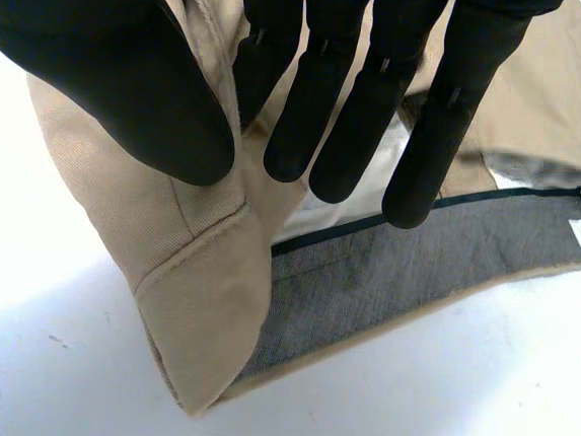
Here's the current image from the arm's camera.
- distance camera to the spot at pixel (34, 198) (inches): 5.8
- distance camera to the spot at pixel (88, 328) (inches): 5.3
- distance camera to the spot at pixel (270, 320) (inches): 6.2
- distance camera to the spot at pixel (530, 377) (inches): 7.2
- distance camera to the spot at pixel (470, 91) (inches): 4.5
